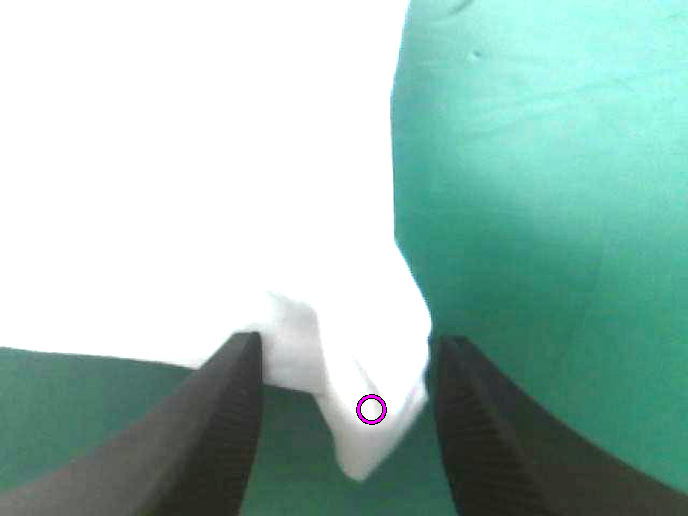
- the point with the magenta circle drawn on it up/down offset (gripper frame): Down by 0.2 centimeters.
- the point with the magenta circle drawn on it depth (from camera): 11.4 centimeters.
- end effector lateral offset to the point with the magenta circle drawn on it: Right by 0.5 centimeters.
